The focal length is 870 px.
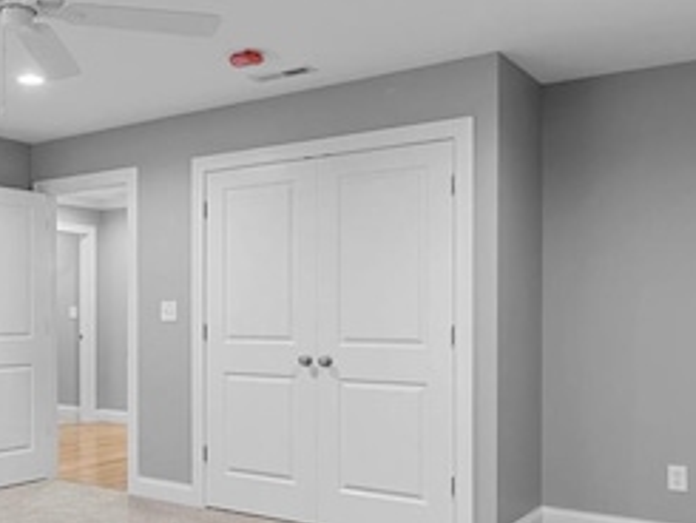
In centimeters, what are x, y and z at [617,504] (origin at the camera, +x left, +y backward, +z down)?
(-133, -476, 126)

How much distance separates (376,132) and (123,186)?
1.89 metres

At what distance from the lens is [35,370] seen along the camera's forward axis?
572cm

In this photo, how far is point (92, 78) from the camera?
173 inches

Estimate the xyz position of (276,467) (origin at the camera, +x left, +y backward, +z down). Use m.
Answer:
(0.42, -4.91, 1.18)

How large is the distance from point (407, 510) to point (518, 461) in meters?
0.61

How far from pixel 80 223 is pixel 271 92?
4552mm

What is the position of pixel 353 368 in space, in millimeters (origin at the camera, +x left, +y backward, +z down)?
(-3, -4716, 574)

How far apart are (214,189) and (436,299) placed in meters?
1.53

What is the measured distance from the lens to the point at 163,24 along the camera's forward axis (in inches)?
106

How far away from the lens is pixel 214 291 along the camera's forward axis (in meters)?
5.16

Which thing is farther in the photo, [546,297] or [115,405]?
[115,405]

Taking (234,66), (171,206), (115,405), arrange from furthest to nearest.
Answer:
(115,405) > (171,206) > (234,66)

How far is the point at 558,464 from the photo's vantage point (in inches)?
193

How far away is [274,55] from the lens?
4.23m

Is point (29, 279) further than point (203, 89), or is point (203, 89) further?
point (29, 279)

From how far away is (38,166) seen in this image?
5.99 metres

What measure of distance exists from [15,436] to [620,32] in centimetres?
425

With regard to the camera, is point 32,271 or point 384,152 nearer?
point 384,152

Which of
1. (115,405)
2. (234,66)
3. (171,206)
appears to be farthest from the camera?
(115,405)

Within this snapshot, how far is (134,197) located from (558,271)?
2560mm

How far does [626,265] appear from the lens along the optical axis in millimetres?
4828

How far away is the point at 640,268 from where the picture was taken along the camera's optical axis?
15.7ft
